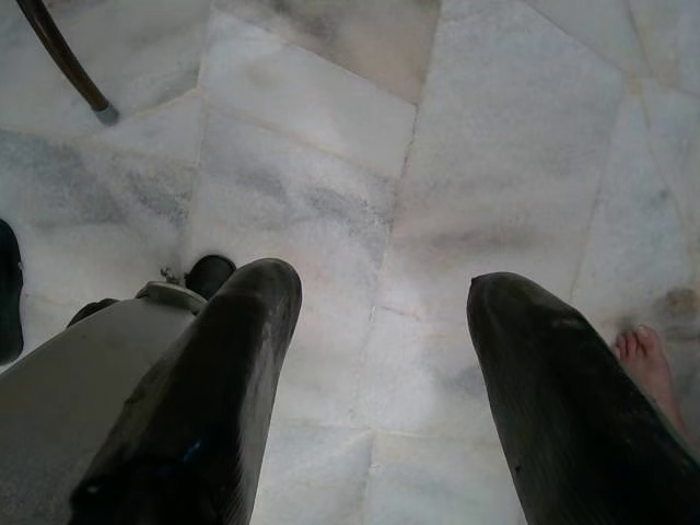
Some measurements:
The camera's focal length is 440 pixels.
| the surface at (410,475) z-depth | 69.8 cm |
| the surface at (516,117) depth | 67.4 cm |
| more distant: the surface at (333,256) or the surface at (566,337) | the surface at (333,256) |
| the surface at (175,71) depth estimate | 59.1 cm |
| range to the surface at (411,304) | 67.1 cm |
